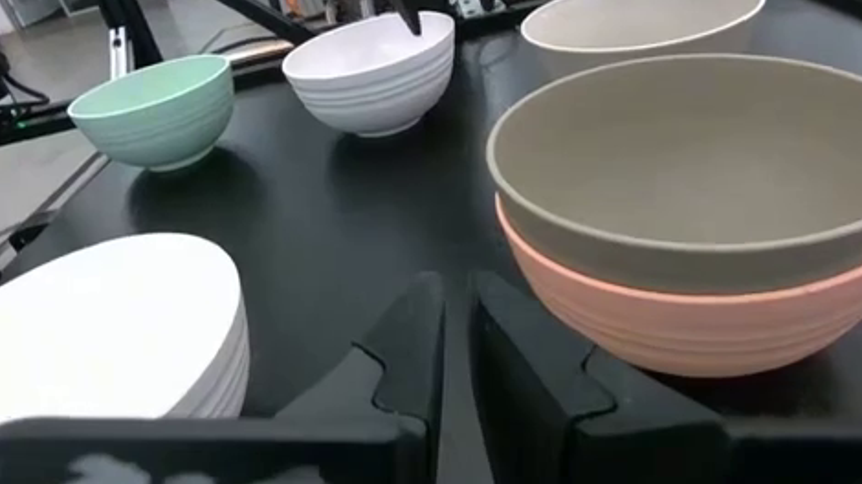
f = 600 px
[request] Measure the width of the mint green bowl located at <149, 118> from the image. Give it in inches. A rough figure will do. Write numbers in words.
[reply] five inches
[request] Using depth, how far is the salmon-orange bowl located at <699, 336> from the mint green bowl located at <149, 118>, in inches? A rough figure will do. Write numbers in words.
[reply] seventeen inches
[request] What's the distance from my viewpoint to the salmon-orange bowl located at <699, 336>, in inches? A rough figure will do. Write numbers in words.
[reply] seven inches
